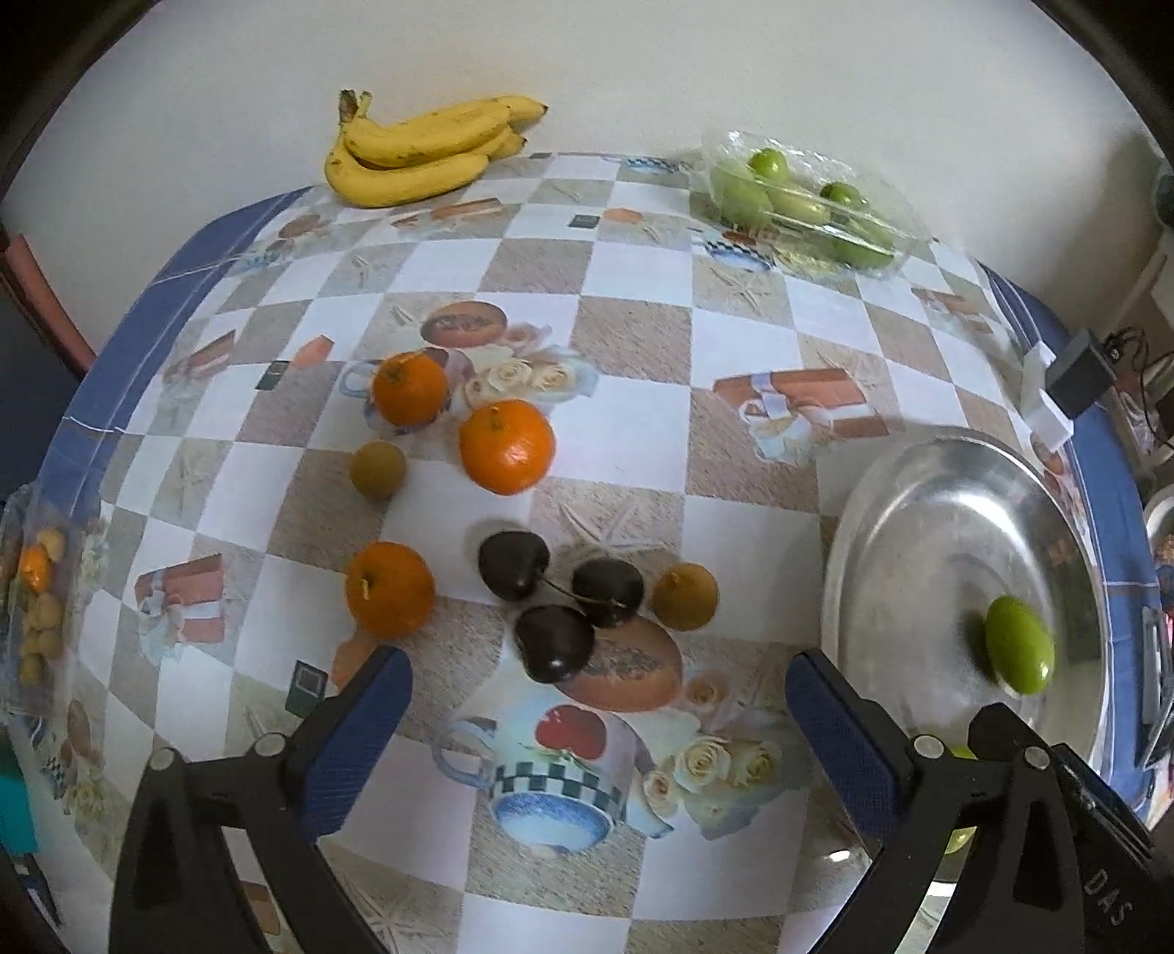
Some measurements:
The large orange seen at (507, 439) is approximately 4 centimetres in width.
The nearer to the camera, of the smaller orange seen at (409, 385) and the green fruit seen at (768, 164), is the smaller orange.
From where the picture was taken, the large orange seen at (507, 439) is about 17 centimetres away.
